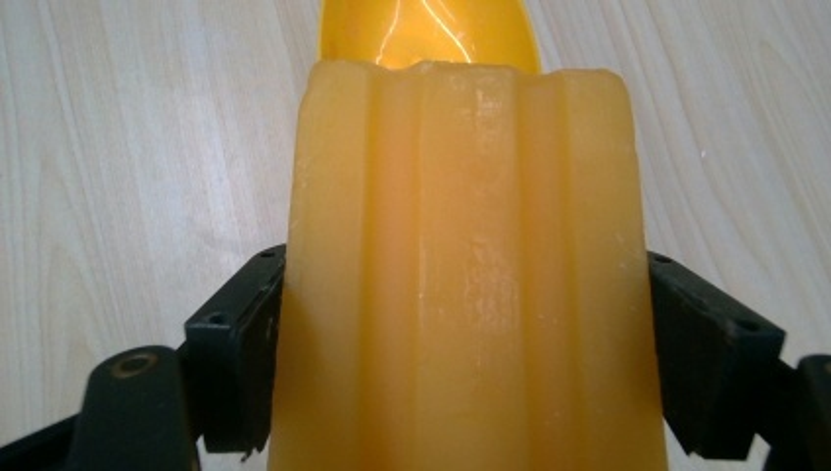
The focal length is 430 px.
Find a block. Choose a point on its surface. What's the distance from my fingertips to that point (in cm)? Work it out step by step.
Where the fingertips would meet: at (448, 260), depth: about 11.2 cm
Block: at (461, 273), depth: about 7.5 cm
Forward = object depth - fingertip depth = 7.5 - 11.2 = -3.7 cm
Right of the fingertips: about -0.1 cm
Down from the fingertips: about 0.0 cm
Straight-line distance = sqrt(forward^2 + right^2 + down^2) = sqrt((-3.7)^2 + (-0.1)^2 + 0.0^2) = 3.7 cm
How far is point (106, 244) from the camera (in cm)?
19.0
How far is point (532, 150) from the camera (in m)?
0.08
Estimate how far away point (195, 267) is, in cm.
19.0
